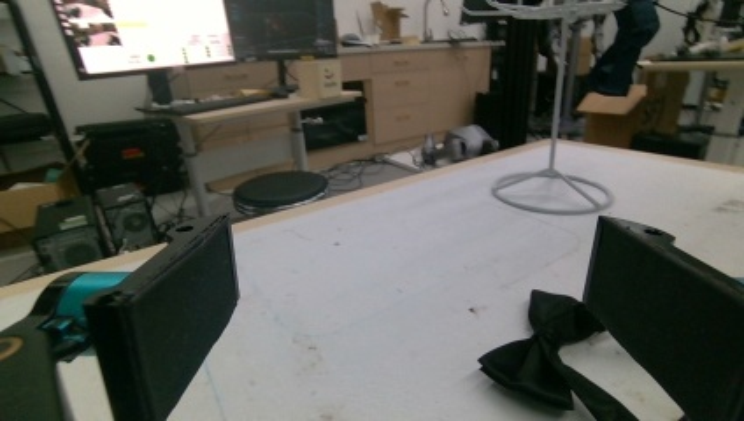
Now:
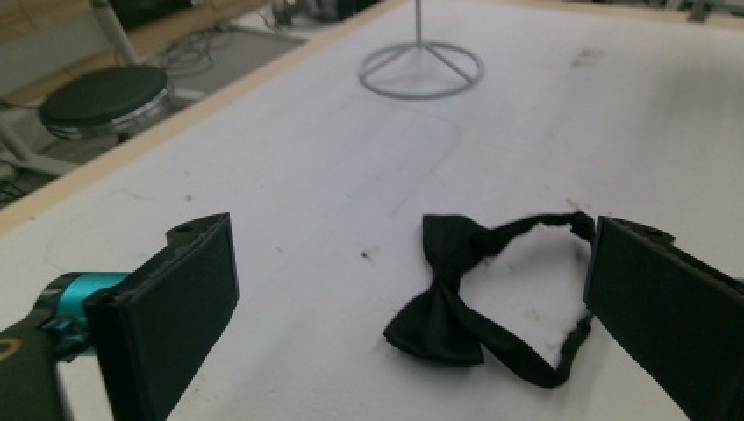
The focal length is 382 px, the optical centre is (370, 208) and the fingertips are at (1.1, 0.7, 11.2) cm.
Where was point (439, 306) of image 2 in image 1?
[535, 352]
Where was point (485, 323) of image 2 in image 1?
[578, 377]
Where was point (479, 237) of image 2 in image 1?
[585, 309]
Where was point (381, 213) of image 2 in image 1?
[493, 284]
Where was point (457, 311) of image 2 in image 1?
[552, 361]
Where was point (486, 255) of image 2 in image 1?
[591, 334]
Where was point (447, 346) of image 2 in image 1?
[538, 383]
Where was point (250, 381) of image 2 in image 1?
[354, 371]
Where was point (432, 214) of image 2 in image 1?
[541, 291]
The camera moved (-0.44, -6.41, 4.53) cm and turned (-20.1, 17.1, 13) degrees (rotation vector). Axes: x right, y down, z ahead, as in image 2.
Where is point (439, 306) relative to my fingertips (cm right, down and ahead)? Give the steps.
Same point in image 1: (535, 352)
Lens distortion: small
Without the rotation = (535, 352) rotated by (20.1, -17.1, -13) degrees = (417, 183)
Parallax in y = 183 - 306 = -123 px
Pixels from centre = 183 - 208 = -25 px
Depth = (focal length × move down - pixels from centre × move ahead) / parallax = (382 × (-6.41) - (-25) × 4.53) / (-123) = (-2448.62 - (-113.25)) / (-123) = -2335.37 / (-123) = 19.0 cm
Right of the camera = (x - centre x) × depth / focal length = (439 - 370) × 19.0 / 382 = 3.4 cm
Down from the camera = (y - centre y) × depth / focal length = (306 - 208) × 19.0 / 382 = 4.9 cm
Offset = (right, down, depth) - fingertips = (3.4, 4.9, 19.0) - (1.1, 0.7, 11.2) = (2.3, 4.2, 7.8) cm
Between the fingers? no
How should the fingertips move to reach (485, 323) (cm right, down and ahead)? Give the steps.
Same point in image 1: (578, 377)
Lens distortion: small
Without the rotation = (578, 377) rotated by (20.1, -17.1, -13) degrees = (452, 194)
Parallax in y = 194 - 323 = -129 px
Pixels from centre = 194 - 208 = -14 px
Depth = (focal length × move down - pixels from centre × move ahead) / parallax = (382 × (-6.41) - (-14) × 4.53) / (-129) = (-2448.62 - (-63.42)) / (-129) = -2385.2 / (-129) = 18.5 cm
Right of the camera = (x - centre x) × depth / focal length = (485 - 370) × 18.5 / 382 = 5.6 cm
Down from the camera = (y - centre y) × depth / focal length = (323 - 208) × 18.5 / 382 = 5.6 cm
Offset = (right, down, depth) - fingertips = (5.6, 5.6, 18.5) - (1.1, 0.7, 11.2) = (4.5, 4.9, 7.3) cm
Between the fingers? no
